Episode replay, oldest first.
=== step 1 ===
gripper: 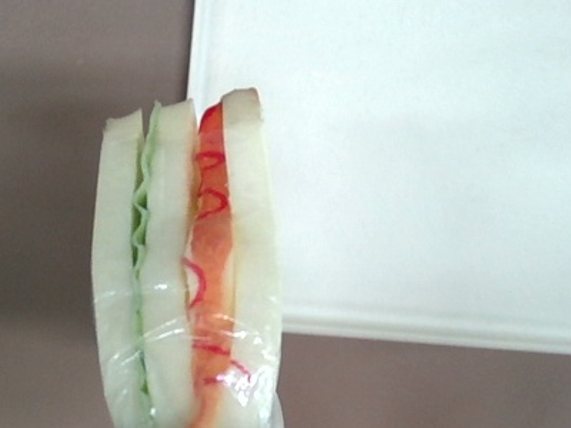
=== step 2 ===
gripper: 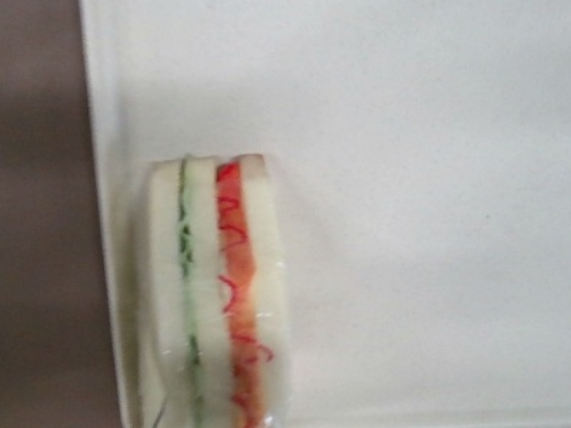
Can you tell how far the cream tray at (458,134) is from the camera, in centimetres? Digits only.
25.4
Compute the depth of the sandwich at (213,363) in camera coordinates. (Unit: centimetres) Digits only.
19.4
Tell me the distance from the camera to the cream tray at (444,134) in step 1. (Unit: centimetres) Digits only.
34.0
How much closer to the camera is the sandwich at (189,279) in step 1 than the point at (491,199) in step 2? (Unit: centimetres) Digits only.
12.2
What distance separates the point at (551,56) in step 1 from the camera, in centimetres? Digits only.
33.3
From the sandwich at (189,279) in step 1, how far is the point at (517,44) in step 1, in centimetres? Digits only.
26.3
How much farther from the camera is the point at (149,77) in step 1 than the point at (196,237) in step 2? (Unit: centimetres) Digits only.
8.7
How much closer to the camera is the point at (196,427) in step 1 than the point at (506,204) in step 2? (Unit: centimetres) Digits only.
14.0
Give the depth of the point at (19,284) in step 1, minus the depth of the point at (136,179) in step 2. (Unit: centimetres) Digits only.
10.0
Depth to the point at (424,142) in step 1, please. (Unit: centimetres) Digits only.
34.0
